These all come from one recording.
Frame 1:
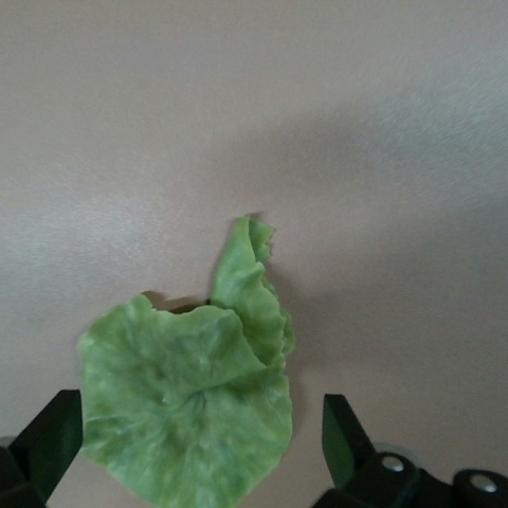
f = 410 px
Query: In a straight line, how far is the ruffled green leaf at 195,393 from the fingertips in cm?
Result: ~3.1 centimetres
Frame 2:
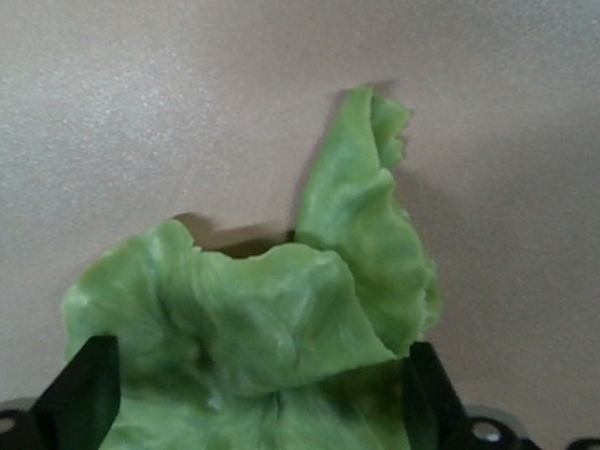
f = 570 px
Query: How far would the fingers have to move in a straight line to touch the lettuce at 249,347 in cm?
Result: ~2.9 centimetres
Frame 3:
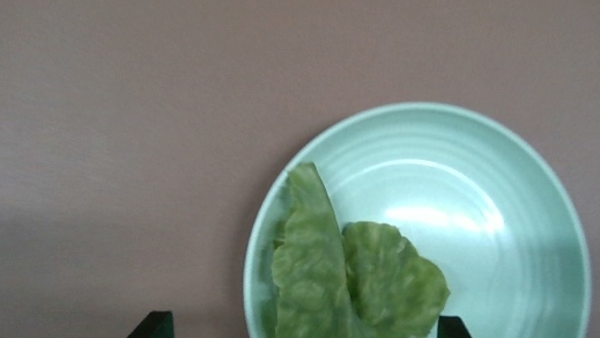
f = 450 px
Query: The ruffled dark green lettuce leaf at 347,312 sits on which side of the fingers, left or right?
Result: right
